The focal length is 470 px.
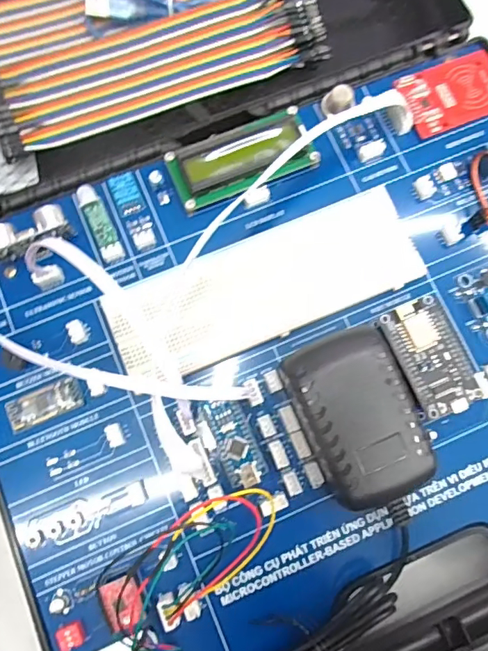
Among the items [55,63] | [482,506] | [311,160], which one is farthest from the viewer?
[55,63]

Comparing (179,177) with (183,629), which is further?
(179,177)

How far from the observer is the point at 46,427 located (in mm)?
243

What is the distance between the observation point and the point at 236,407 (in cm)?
23.6

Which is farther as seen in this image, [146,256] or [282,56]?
[282,56]

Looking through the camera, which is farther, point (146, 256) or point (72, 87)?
point (72, 87)

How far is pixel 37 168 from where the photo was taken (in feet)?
0.99

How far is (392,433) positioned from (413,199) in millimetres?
139

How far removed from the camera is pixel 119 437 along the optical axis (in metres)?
0.24

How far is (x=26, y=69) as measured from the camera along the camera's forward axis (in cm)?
29.5

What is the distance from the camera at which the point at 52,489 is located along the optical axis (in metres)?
0.24

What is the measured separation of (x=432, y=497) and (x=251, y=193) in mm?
186

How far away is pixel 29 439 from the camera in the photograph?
0.24 m

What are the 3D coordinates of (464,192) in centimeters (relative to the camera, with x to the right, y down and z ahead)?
(12.6, -7.6, 27.2)

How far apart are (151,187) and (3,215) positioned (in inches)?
3.27

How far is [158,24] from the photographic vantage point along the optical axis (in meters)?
0.30

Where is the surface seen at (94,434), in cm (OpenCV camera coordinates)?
(-7.7, 5.6, 24.4)

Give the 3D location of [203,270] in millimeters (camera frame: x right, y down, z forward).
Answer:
(-21, -29, 250)

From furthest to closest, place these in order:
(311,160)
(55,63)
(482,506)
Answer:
(55,63) > (311,160) > (482,506)

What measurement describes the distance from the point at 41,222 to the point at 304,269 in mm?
141

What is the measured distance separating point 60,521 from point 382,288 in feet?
0.67

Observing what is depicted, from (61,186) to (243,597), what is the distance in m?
0.23

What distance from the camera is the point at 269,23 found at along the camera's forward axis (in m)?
0.30
